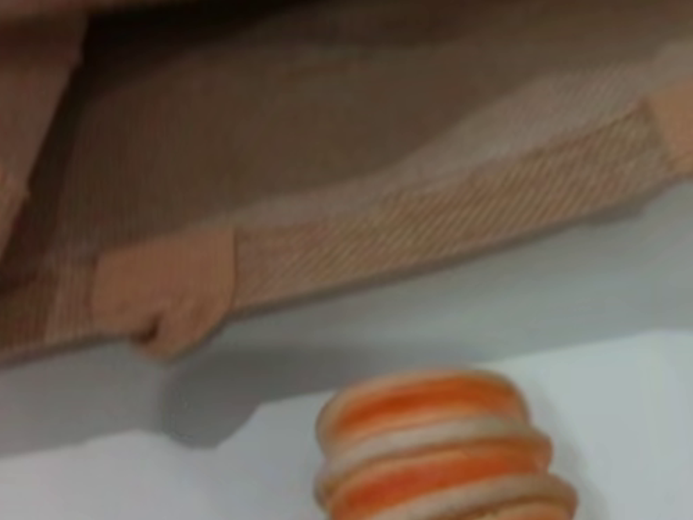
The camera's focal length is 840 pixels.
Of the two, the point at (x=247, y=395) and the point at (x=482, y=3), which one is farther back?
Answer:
The point at (x=482, y=3)
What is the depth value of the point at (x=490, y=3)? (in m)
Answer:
0.335 m
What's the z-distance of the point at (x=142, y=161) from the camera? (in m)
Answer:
0.293 m
